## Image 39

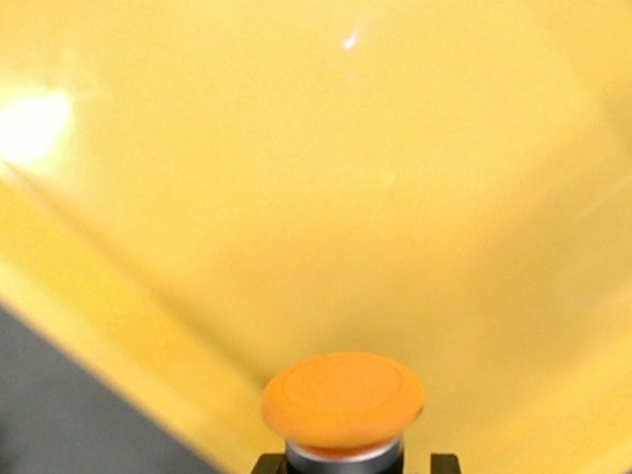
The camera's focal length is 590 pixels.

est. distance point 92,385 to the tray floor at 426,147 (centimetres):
18.6
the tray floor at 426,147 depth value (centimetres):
22.9
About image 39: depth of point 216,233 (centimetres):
24.7
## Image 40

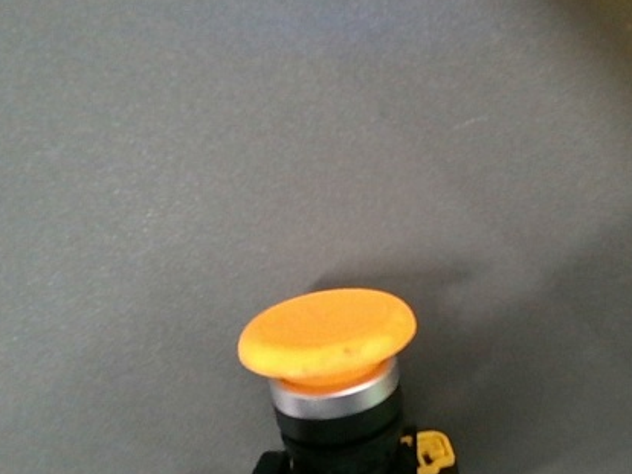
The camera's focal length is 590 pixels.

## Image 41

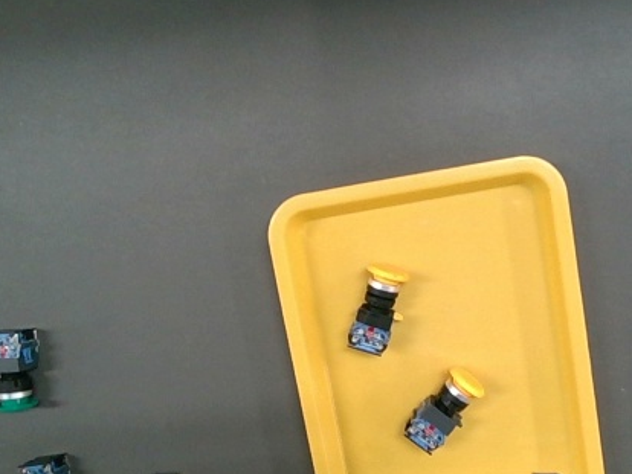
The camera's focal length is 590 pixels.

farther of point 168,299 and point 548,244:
point 168,299
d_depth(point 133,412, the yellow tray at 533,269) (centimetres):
8.1
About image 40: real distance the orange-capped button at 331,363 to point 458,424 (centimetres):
5.5
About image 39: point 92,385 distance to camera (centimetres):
28.0
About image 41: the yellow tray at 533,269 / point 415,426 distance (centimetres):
17.9
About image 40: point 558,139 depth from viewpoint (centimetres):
13.4
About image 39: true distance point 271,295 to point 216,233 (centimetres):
3.4
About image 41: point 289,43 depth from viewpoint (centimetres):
55.5
